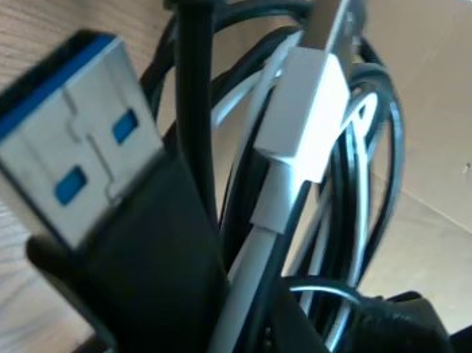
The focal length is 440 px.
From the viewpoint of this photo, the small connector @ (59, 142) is 5 cm away.
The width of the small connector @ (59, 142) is 2 cm.
